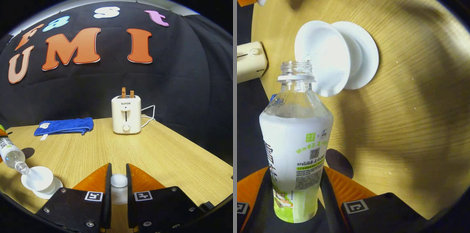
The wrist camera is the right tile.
> Find the depth of point column 289, row 149.
1. 12.0cm
2. 7.5cm
2
> From the camera's point of view, which is nearer: point column 330, row 19 or point column 299, row 25?
1. point column 330, row 19
2. point column 299, row 25
1
> Estimate how far point column 298, row 186 lies from point column 289, row 149 in the physical scene.
1. 9.2cm
2. 6.2cm
3. 4.2cm
3
> Depth of point column 298, row 186 from the viewer?
1. 8.8cm
2. 4.3cm
1
> At what distance from the camera does point column 372, row 194 appear?
1. 16.4cm
2. 9.8cm
3. 3.4cm
4. 5.8cm
2
> Looking from the camera, how much further away is point column 292, row 54 than point column 355, row 96?
1. 5.7cm
2. 3.0cm
1
